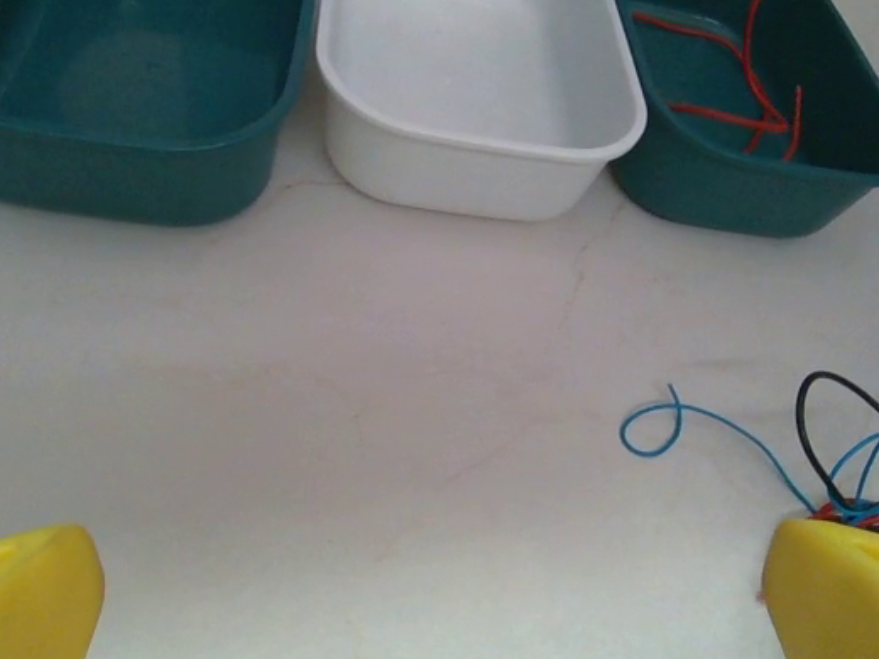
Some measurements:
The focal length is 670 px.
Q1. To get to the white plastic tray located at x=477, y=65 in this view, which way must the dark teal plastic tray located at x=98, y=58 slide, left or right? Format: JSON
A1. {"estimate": "right"}

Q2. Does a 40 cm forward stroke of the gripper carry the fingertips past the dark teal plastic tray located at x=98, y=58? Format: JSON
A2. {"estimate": true}

